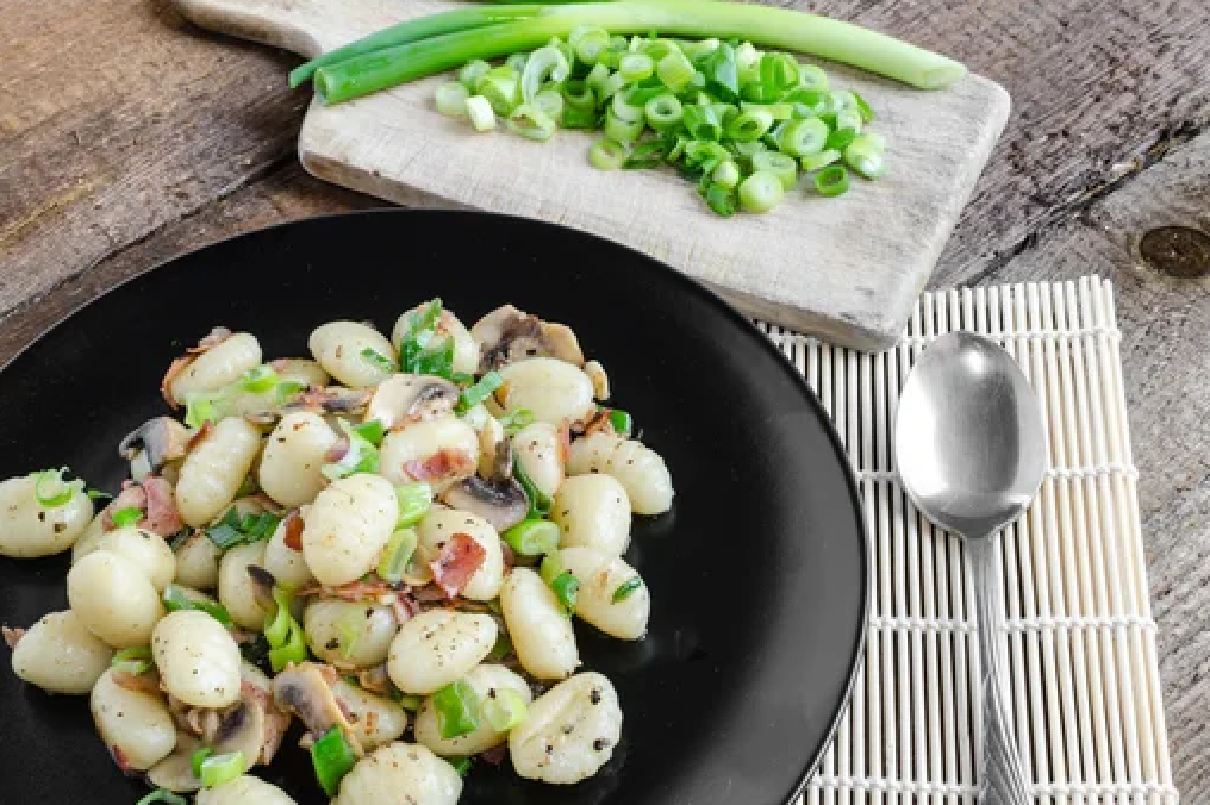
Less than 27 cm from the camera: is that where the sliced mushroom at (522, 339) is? No
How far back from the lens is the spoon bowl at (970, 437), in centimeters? 67.1 cm
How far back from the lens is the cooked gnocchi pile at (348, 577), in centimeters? 58.5 cm
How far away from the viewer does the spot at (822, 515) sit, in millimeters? 626 mm
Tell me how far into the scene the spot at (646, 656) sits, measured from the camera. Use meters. 0.608 m
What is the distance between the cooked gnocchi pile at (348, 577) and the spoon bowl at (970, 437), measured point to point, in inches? 7.4 in
